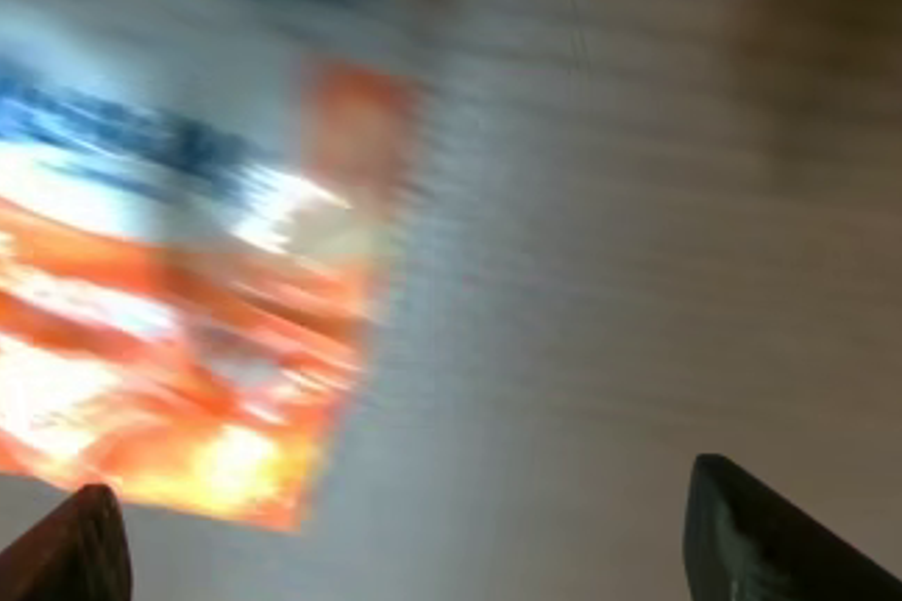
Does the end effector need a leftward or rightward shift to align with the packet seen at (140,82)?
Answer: left
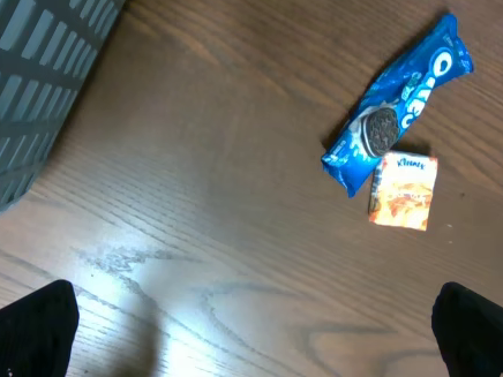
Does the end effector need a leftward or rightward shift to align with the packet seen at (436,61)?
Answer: right
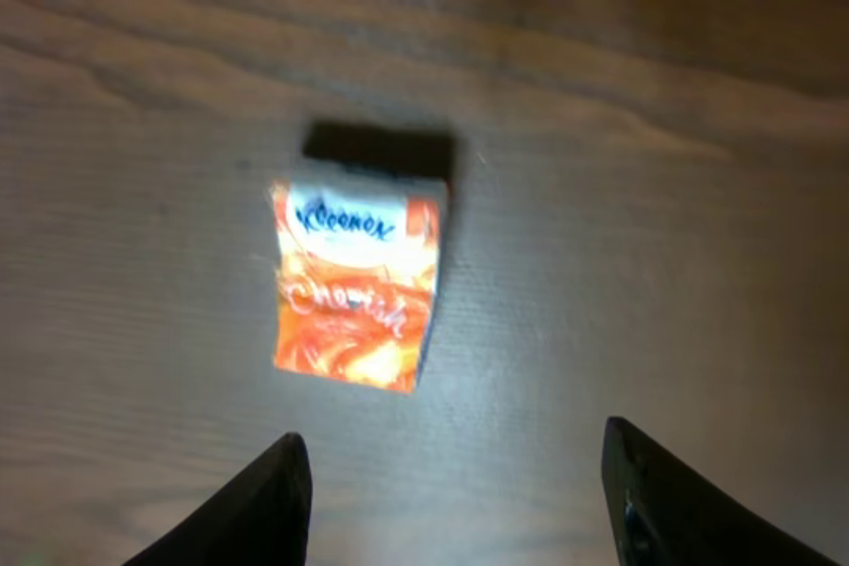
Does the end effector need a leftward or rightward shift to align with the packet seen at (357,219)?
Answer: left
